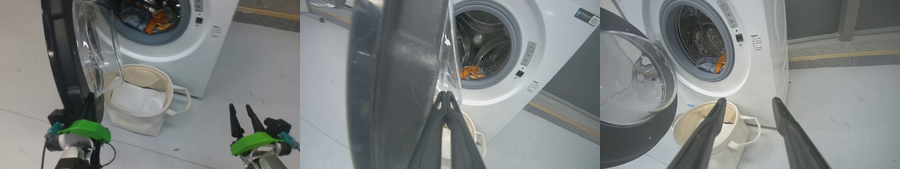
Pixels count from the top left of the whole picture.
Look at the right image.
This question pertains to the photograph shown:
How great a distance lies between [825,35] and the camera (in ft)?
3.361

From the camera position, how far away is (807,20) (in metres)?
1.007

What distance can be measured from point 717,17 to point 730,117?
43.6cm

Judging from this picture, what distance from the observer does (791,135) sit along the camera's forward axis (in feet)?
0.241

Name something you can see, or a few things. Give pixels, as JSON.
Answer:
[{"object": "small blue label", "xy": [691, 105]}]

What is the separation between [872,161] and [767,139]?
39.6 centimetres

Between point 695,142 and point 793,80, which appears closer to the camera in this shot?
point 695,142

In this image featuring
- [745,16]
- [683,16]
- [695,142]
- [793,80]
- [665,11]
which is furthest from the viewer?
[793,80]

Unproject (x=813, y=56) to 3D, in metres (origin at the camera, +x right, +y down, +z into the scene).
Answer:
(0.502, -0.217, 0.905)

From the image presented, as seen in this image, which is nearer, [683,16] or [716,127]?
[716,127]

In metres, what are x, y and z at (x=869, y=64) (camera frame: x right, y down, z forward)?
(0.861, -0.142, 0.791)

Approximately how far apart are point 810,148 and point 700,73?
0.581 meters

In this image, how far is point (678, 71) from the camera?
583mm

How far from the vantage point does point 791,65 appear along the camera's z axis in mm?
996

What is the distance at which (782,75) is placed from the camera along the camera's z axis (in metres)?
0.529

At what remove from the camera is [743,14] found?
31.2 centimetres

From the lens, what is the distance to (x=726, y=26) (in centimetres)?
36.8

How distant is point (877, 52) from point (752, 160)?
1.044m
